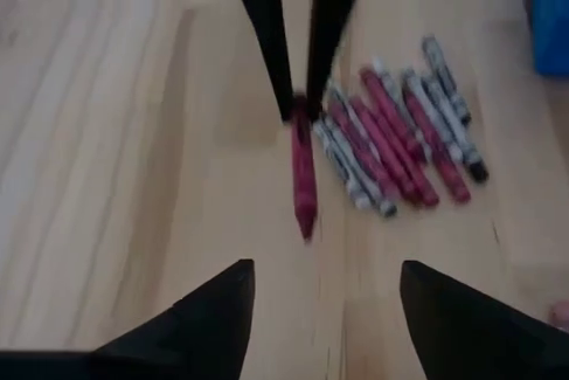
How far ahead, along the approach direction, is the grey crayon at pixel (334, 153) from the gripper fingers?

~14.7 centimetres

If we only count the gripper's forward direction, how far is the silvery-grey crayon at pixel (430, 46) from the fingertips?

~20.2 centimetres

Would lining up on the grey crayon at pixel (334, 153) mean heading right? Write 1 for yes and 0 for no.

1

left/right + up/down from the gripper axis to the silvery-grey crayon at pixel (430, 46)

right: 8.6 centimetres, up: 7.6 centimetres

